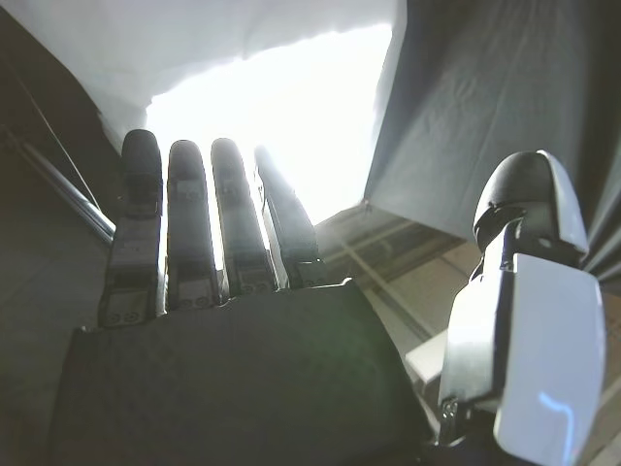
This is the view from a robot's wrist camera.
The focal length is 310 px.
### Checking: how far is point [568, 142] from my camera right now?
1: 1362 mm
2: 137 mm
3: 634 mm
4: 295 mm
3

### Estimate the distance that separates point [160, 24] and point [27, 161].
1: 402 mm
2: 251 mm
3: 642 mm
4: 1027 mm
2

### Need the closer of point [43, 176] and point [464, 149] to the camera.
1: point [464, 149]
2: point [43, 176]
2

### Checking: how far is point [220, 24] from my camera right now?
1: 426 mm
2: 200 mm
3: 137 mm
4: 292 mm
1

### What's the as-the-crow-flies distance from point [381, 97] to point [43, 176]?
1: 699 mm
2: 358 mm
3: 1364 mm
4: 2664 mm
1

